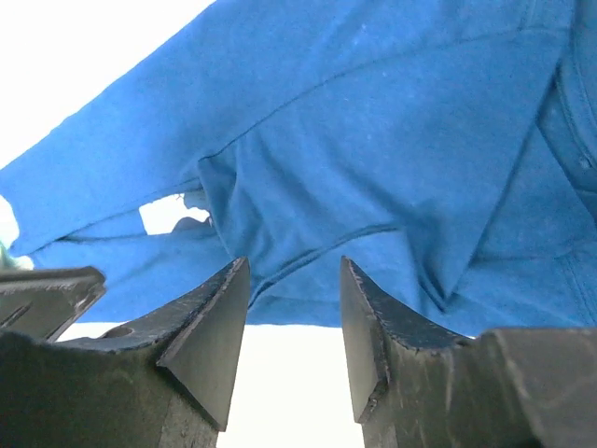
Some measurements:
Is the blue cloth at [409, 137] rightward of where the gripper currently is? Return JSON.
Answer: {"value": true}
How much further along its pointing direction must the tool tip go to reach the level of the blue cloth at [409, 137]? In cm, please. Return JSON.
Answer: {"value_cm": 8.0}
